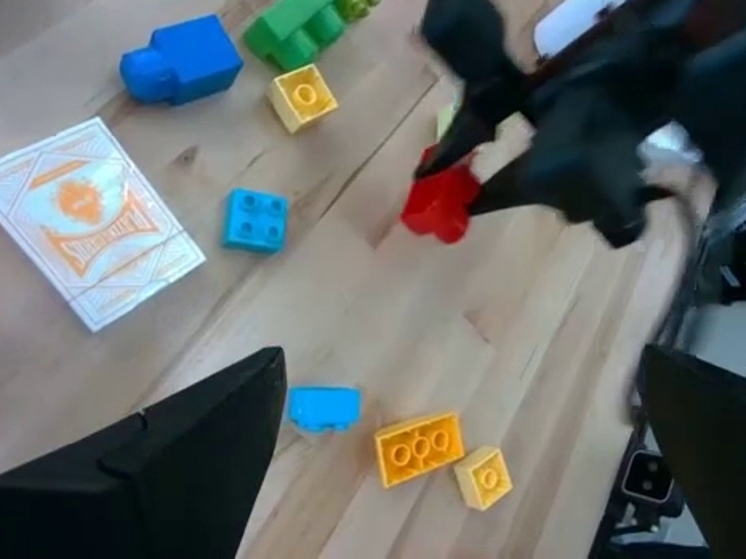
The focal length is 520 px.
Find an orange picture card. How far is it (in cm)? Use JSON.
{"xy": [71, 199], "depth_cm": 25.3}
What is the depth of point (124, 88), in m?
0.290
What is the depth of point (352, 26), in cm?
38.3
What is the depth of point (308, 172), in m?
0.348
